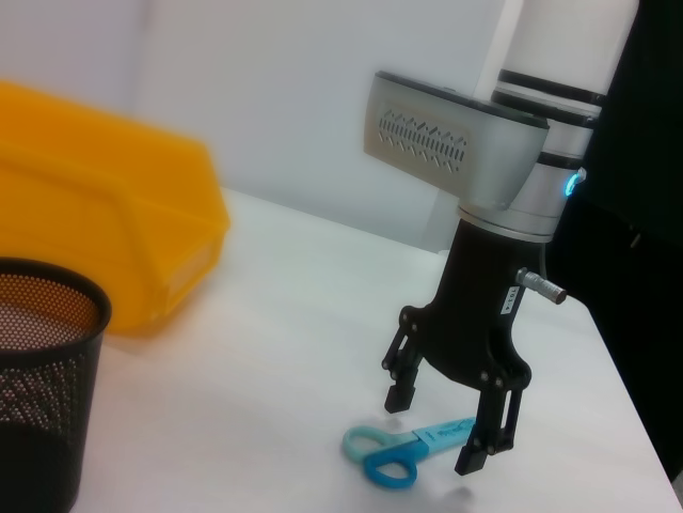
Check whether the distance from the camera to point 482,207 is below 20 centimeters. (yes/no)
No

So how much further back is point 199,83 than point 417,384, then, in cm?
The distance from the camera to point 199,83 exceeds that to point 417,384 by 28.5 centimeters.

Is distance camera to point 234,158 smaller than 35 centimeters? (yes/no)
No

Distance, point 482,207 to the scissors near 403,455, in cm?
The actual distance between point 482,207 and the scissors near 403,455 is close to 17.5 centimeters.

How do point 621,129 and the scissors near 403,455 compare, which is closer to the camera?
Point 621,129 and the scissors near 403,455 differ in depth, and the closer of them is the scissors near 403,455.

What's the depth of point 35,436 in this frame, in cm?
Measured from the camera, point 35,436 is 27.2 centimeters away.

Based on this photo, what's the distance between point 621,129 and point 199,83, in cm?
Between point 621,129 and point 199,83, the distance is 61.8 centimeters.

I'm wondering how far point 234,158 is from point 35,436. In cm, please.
The direct distance between point 35,436 and point 234,158 works out to 58.3 centimeters.

